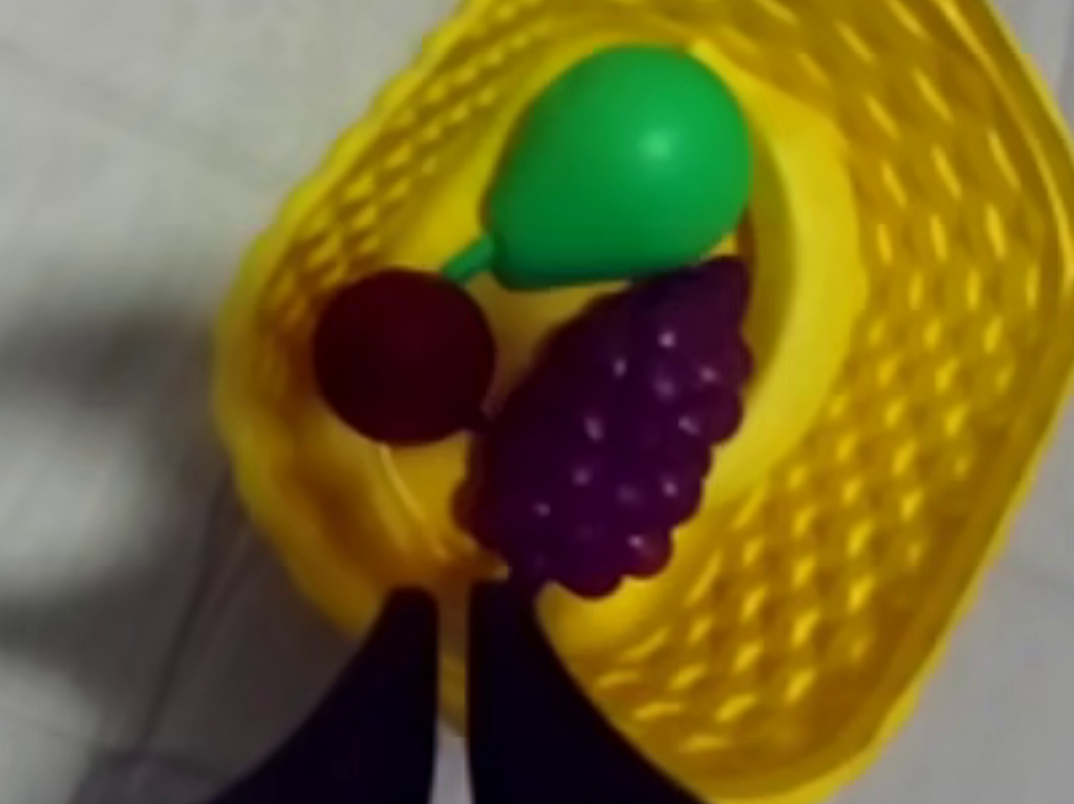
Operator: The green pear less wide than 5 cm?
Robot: No
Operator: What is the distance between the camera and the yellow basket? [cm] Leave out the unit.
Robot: 27.0
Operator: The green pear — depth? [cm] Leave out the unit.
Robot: 25.6
